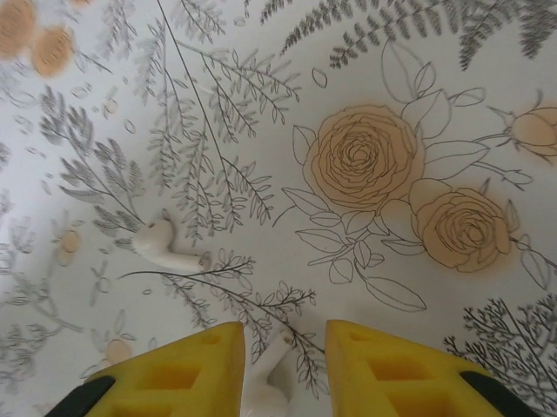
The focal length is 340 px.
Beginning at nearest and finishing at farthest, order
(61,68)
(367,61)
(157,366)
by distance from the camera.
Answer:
(157,366)
(367,61)
(61,68)

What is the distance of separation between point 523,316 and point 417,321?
0.030m

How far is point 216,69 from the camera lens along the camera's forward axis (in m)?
0.147

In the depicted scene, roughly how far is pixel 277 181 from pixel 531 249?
86 millimetres

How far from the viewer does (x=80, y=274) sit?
0.514ft

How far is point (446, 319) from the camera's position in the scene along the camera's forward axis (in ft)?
0.354

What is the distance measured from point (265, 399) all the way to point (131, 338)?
2.48 inches

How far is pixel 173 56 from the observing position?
155 mm

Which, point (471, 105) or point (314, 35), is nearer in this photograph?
point (471, 105)

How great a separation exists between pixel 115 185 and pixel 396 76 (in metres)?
0.129

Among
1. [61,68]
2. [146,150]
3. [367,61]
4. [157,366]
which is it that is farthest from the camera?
[61,68]

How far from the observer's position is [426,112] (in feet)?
0.386

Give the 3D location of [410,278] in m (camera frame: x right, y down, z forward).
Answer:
(0.043, 0.023, 0.113)

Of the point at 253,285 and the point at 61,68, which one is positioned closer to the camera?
the point at 253,285

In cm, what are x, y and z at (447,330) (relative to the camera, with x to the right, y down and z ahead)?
(5.3, 3.9, 10.7)

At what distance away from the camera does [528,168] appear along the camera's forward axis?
0.347 ft

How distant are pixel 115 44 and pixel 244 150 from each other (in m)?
0.094

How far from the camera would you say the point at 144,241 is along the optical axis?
0.446 ft

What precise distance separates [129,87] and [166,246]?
81 mm

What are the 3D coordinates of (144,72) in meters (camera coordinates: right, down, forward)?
(-0.065, -0.064, 0.159)

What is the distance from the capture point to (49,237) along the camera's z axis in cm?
16.5

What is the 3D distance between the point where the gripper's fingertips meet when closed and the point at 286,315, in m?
0.031

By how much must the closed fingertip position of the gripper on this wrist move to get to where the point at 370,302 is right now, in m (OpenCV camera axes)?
(0.029, -0.003, 0.022)

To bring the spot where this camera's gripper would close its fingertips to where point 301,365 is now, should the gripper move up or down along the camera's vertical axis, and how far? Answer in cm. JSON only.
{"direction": "down", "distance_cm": 2.0}

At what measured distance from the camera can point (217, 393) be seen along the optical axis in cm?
6.1

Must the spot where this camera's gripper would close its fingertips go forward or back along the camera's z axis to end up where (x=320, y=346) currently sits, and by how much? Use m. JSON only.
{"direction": "forward", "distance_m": 0.026}

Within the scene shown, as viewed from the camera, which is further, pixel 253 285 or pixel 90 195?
pixel 90 195
